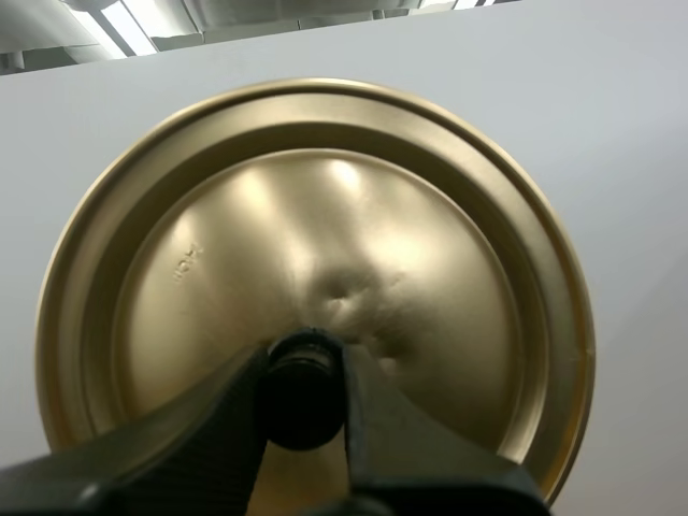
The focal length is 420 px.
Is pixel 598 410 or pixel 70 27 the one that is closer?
pixel 598 410

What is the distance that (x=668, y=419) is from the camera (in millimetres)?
504

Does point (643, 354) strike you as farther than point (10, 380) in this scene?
Yes

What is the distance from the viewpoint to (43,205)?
44.5 cm

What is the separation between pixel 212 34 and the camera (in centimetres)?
239.7

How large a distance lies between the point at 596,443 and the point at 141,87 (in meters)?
0.67

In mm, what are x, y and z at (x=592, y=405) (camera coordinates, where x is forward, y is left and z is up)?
(495, -288, -178)

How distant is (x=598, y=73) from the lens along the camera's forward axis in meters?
0.49

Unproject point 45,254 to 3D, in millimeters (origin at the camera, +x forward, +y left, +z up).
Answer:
(441, 326, 3)

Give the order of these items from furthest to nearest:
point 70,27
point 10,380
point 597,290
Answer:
1. point 70,27
2. point 597,290
3. point 10,380

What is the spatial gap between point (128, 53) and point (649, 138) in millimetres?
2517

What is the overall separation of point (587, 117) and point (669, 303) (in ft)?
0.81

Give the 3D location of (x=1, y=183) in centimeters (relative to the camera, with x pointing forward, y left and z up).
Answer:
(44.5, 37.6, 7.9)

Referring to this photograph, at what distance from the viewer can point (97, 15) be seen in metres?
1.89

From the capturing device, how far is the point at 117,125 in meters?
0.46

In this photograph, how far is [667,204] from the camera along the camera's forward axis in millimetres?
496

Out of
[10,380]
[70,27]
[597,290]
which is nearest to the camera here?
[10,380]

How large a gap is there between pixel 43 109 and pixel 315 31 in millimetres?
313

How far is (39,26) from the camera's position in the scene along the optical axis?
6.972 feet

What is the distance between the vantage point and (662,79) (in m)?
0.49

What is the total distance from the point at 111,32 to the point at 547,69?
2.27 meters

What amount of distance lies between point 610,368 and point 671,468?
0.15 metres

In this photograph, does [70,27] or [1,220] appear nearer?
[1,220]
